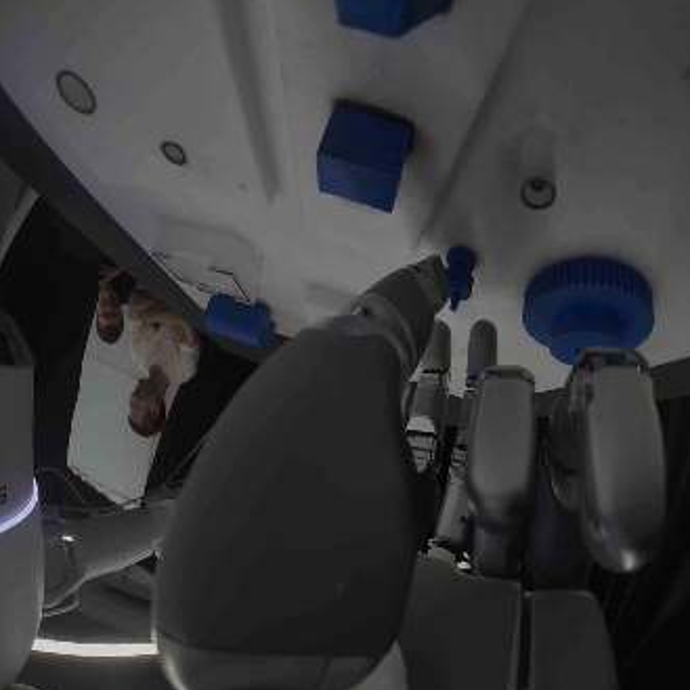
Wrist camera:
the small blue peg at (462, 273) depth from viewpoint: 0.111 metres
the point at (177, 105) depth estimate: 0.077 metres
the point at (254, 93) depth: 0.077 metres
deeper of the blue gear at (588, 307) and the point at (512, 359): The point at (512, 359)
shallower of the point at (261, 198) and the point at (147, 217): The point at (261, 198)
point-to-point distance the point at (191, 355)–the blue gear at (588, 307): 1.488 metres
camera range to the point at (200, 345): 1.331 metres
